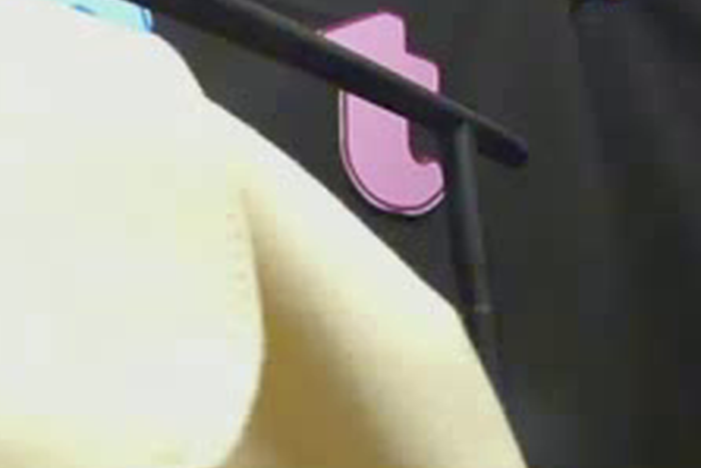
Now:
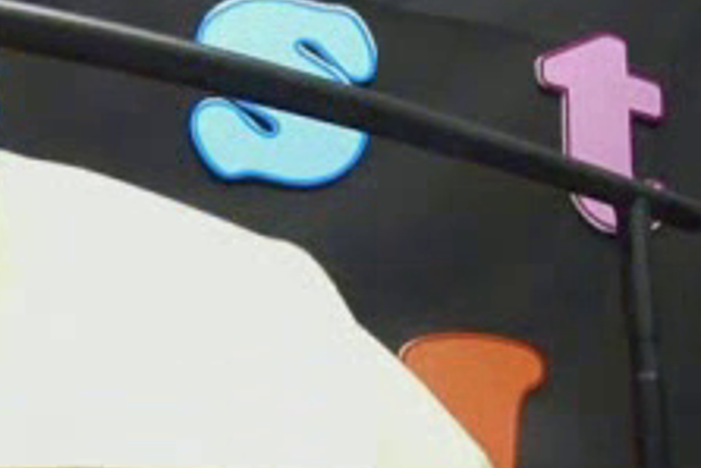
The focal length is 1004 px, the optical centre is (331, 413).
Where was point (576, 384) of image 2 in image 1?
hidden
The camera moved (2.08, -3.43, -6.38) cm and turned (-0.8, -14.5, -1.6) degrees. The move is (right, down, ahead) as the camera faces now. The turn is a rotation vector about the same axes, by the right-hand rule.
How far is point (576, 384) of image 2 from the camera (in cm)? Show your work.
Same point in image 1: hidden, so can't triangulate
Estimated depth ~ 109.6 cm
